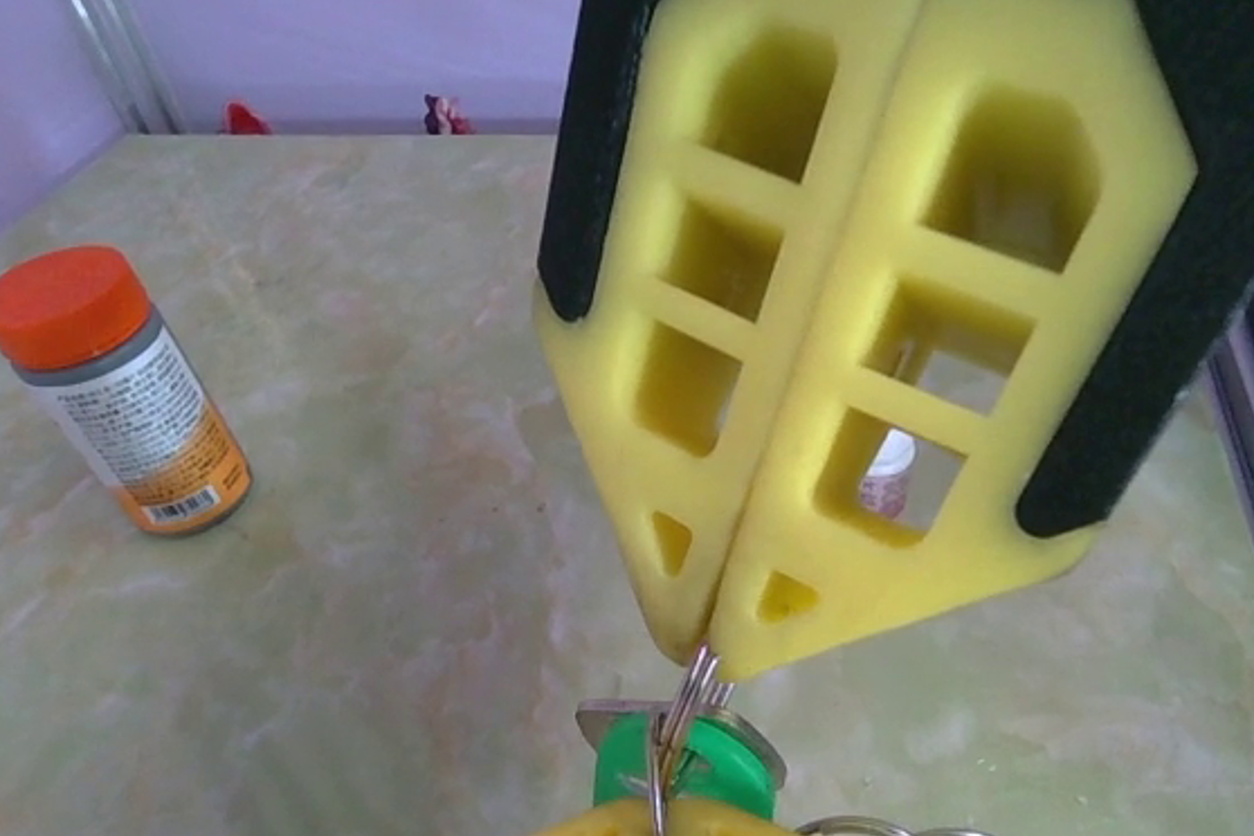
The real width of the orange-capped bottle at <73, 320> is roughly 5.0 centimetres.
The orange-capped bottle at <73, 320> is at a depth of 29.7 centimetres.
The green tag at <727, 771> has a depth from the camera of 9.9 centimetres.
